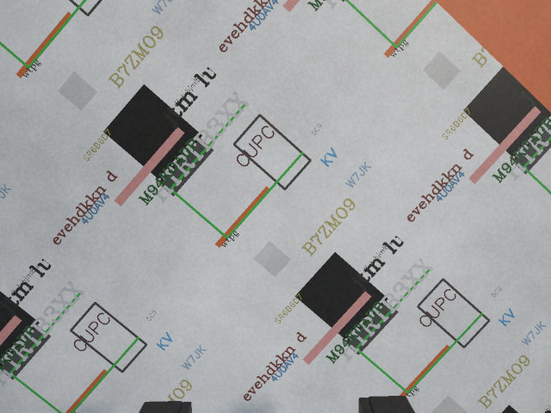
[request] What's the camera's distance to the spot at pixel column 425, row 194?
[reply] 185 mm
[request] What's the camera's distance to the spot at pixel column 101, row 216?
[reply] 182 mm
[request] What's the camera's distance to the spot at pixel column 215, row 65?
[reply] 178 mm
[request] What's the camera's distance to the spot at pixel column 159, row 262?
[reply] 185 mm
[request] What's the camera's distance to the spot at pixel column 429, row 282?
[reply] 189 mm
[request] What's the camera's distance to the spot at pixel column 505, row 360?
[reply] 193 mm
